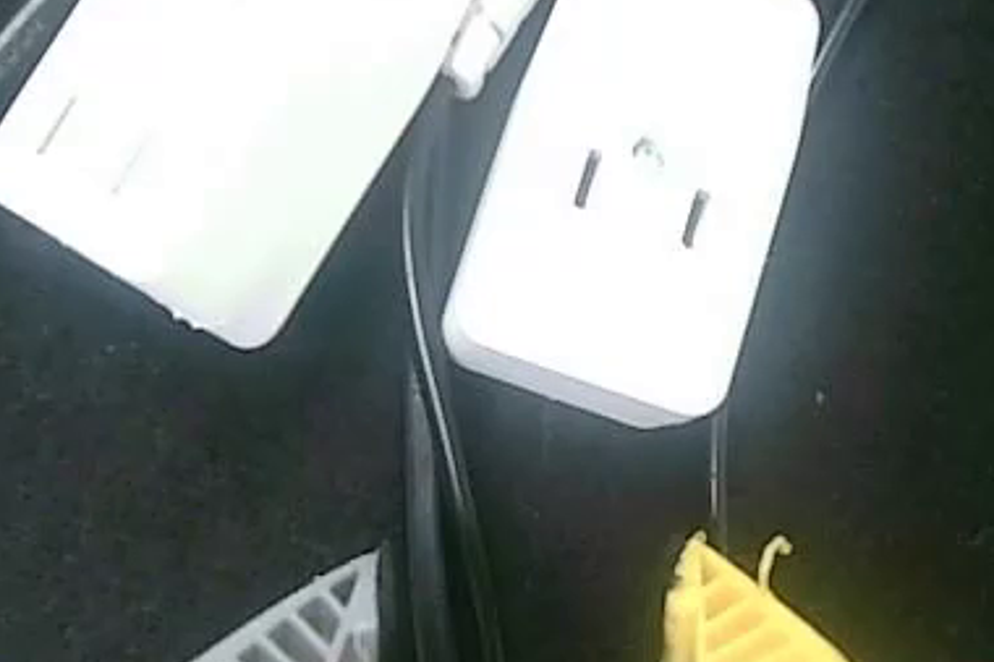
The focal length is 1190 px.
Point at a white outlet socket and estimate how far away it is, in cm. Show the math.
Pixel: (616, 150)
Endpoints: (513, 107), (784, 197)
Size in pixels = √((784 − 513)² + (197 − 107)²) = 286 px
Physical size ≈ 3.1 cm
Depth = focal length × physical size ÷ size in pixels = 1190 × 3.1 ÷ 286 = 12.9 cm
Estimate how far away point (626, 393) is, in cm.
12.5
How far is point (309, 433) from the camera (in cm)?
14.0
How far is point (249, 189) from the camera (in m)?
0.118
